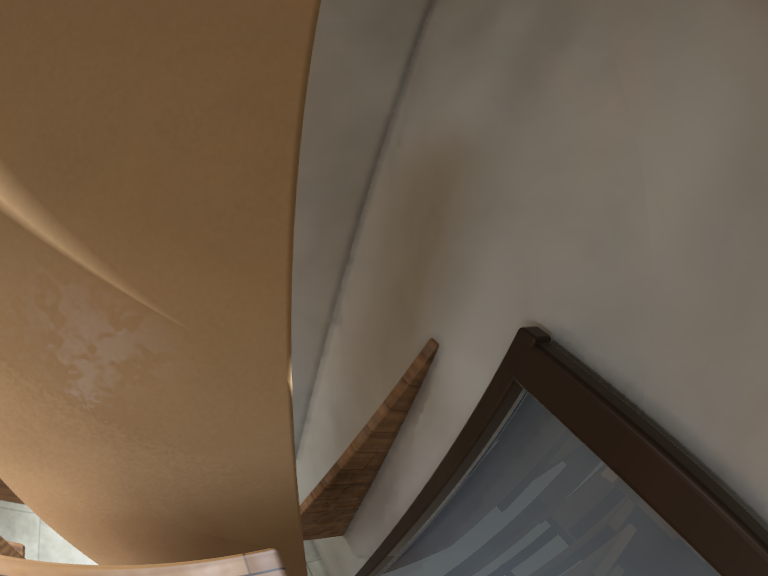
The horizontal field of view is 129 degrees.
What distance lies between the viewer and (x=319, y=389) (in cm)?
162.8

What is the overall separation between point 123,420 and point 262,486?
10.85 inches

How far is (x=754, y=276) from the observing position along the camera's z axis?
0.304m

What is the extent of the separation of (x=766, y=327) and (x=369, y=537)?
4.872ft

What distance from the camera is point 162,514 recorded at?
416mm

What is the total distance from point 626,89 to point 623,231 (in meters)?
0.301

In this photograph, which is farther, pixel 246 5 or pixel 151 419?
pixel 151 419

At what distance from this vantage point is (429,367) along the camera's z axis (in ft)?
3.155

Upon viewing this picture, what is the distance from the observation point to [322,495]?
106.6 cm

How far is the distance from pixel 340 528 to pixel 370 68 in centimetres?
194.3

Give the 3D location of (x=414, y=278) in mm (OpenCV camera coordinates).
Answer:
(94, -29, 1047)

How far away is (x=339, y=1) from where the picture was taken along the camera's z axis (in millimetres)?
890

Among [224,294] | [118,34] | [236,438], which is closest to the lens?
[118,34]

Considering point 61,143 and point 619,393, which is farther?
point 619,393

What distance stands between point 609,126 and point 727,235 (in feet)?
1.042

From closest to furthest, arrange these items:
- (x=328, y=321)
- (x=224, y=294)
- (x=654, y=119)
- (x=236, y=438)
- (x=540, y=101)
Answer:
(x=224, y=294) → (x=236, y=438) → (x=654, y=119) → (x=540, y=101) → (x=328, y=321)

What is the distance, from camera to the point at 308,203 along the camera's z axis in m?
1.232

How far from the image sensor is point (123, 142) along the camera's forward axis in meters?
0.205

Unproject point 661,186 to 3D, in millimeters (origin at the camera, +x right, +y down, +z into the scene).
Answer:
(496, -181, 448)

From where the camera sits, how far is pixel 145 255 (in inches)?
10.16

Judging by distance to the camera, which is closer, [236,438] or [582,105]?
[236,438]

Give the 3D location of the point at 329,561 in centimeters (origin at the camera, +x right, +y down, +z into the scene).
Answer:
(-31.4, 157.6, 150.6)

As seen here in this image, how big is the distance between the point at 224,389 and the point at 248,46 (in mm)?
364
